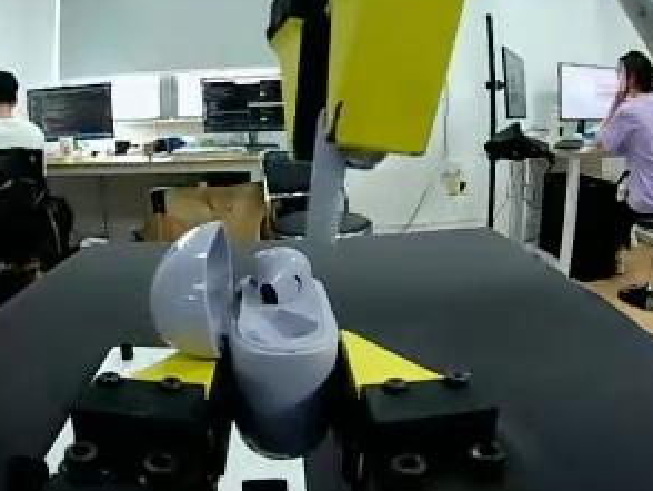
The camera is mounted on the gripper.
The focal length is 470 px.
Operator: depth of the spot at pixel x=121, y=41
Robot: 101.8in
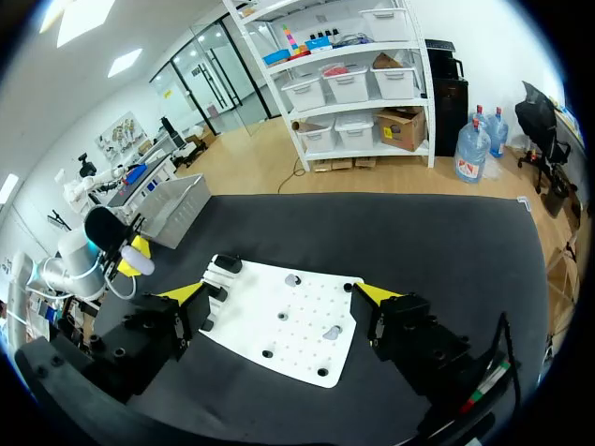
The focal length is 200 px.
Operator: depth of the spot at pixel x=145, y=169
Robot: 57.8in
